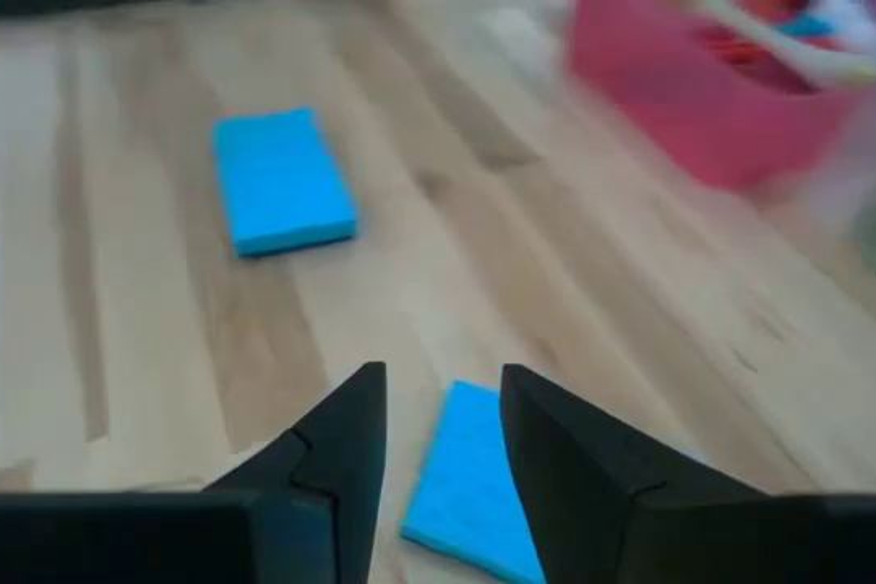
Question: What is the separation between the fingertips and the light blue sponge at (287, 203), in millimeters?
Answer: 189mm

